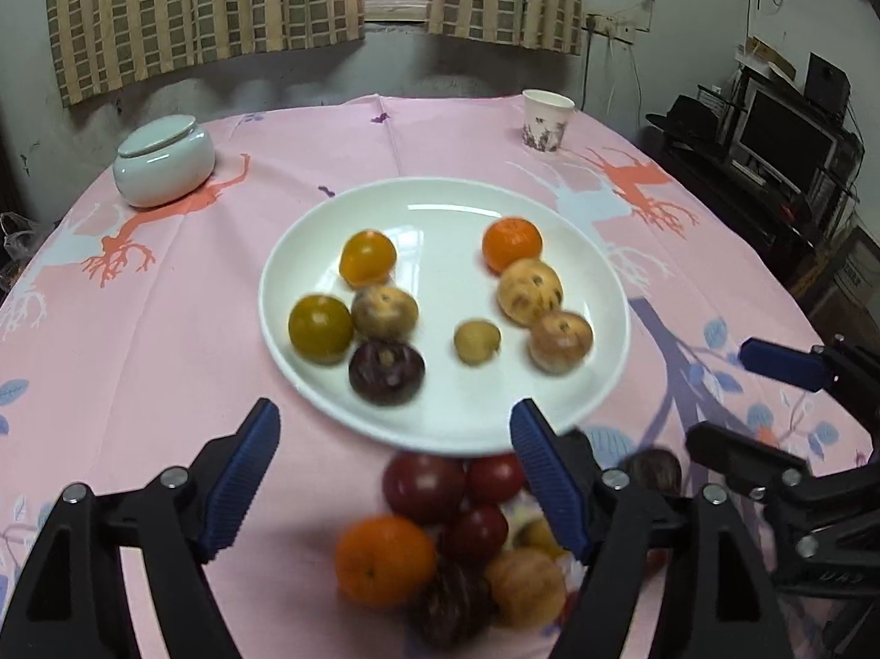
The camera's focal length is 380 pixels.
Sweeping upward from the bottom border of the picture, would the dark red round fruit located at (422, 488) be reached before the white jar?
Yes
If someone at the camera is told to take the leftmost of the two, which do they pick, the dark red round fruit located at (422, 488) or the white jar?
The white jar
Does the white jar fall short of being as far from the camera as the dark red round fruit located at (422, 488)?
No
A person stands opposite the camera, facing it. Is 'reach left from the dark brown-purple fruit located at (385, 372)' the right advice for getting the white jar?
No
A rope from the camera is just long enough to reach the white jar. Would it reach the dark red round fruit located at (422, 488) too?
Yes
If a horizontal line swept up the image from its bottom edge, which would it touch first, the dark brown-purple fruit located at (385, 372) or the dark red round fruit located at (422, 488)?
The dark red round fruit
